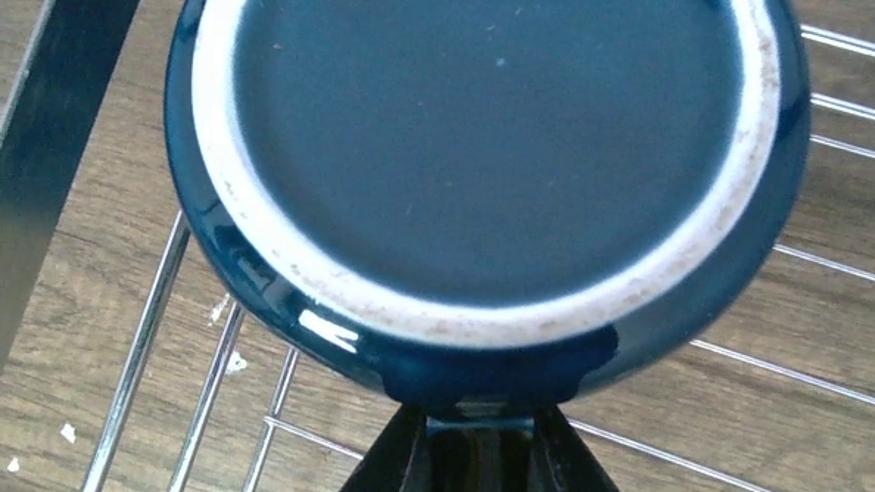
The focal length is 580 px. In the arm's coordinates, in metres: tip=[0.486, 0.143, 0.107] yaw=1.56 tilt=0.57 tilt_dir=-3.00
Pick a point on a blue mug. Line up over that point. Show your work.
Blue mug: pixel (486, 118)
Spot straight below the gripper: (478, 432)
Error right in the picture ~ 0.004 m
Error up in the picture ~ 0.044 m
Picture right, in the arm's axes = (cos(yaw), sin(yaw)) = (cos(1.56), sin(1.56)) = (0.011, 1.000)
Picture up, in the arm's axes = (-sin(yaw), cos(yaw)) = (-1.000, 0.011)
Move = error right * picture right + error up * picture up = 0.004 * (0.011, 1.000) + 0.044 * (-1.000, 0.011) = (-0.044, 0.004) m
New position = tip + move = (0.486, 0.143) + (-0.044, 0.004) = (0.442, 0.147) m
Distance to move = sqrt((-0.044)**2 + 0.004**2) = 0.044 m
Lined up already (within 0.02 m)? 0.044 >= 0.02, so no
